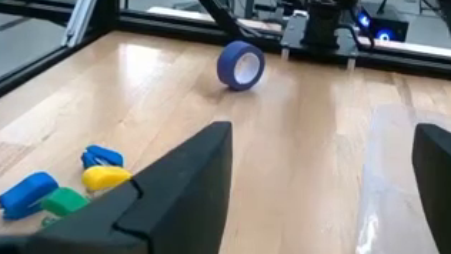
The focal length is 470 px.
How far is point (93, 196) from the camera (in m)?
0.37
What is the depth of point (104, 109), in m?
0.51
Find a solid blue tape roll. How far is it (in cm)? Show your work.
Pixel: (240, 62)
Opposite edges: (220, 56), (259, 76)
Apparent size = √((259 − 220)² + (76 − 56)²) = 44 px
Physical size ≈ 5.7 cm
Distance from the camera = focal length × physical size / apparent size = 470 × 5.7 / 44 = 60.9 cm
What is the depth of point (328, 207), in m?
0.40
